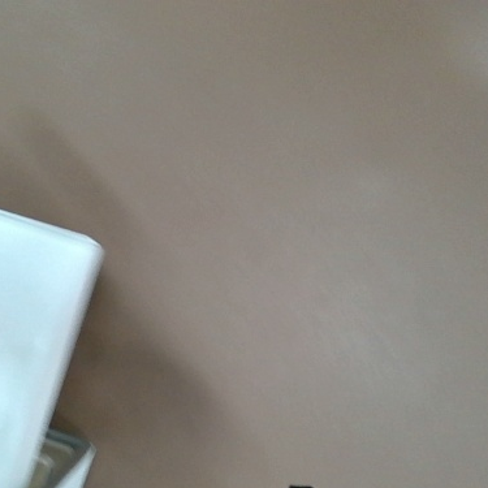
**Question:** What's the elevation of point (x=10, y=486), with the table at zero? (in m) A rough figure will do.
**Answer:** 0.15 metres

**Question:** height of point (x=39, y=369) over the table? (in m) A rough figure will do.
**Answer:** 0.15 metres

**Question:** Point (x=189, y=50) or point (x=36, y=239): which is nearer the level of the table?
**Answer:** Point (x=189, y=50)

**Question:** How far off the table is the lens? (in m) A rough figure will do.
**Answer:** 0.46 metres

